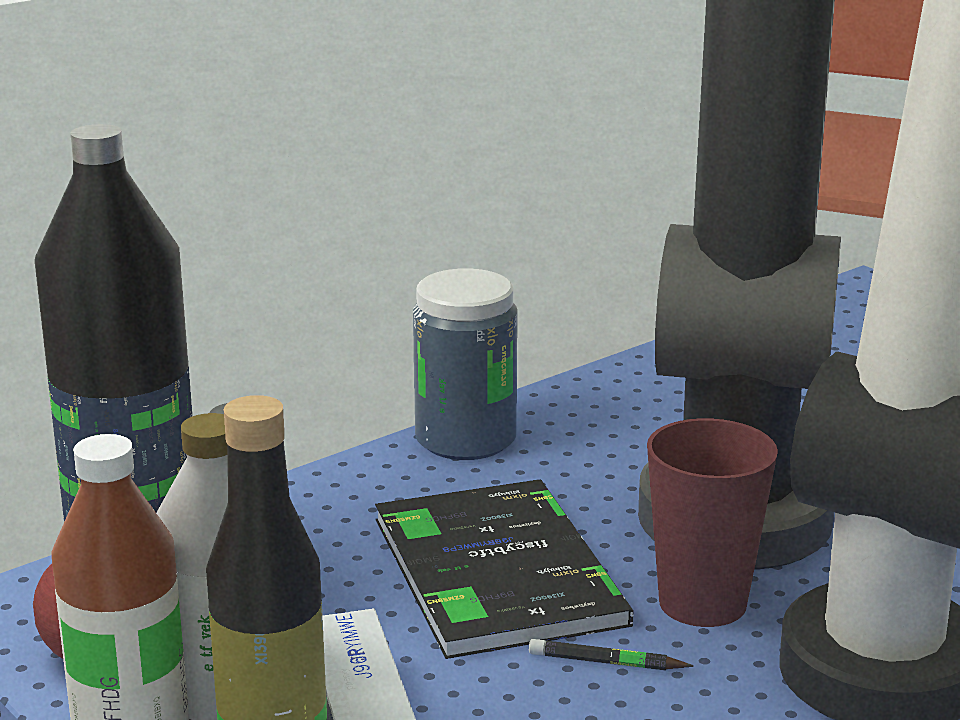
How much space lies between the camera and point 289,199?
3.956 meters

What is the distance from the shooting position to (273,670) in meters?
0.930

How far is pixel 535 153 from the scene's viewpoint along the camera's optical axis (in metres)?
4.254

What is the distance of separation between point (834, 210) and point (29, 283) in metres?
1.676

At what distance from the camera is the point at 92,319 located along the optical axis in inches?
41.83

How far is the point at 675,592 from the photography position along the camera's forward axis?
1130 mm

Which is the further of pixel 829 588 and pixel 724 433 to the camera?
pixel 724 433

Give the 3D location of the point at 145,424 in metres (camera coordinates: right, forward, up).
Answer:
(-0.207, 1.098, -0.040)

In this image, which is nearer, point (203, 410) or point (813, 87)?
point (813, 87)

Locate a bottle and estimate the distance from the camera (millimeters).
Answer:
(264, 581), 910 millimeters

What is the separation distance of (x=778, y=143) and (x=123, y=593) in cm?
48.7

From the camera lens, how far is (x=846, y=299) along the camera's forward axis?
1628 millimetres

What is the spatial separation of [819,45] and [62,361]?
50.4 cm

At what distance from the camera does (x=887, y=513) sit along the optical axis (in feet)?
3.251

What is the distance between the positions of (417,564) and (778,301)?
294 mm

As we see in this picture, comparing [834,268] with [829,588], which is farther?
[834,268]

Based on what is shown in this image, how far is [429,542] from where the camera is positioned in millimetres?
1205

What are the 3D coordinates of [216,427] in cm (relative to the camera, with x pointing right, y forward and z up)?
(-14.4, 97.1, -3.7)

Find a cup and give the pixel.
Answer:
(708, 515)
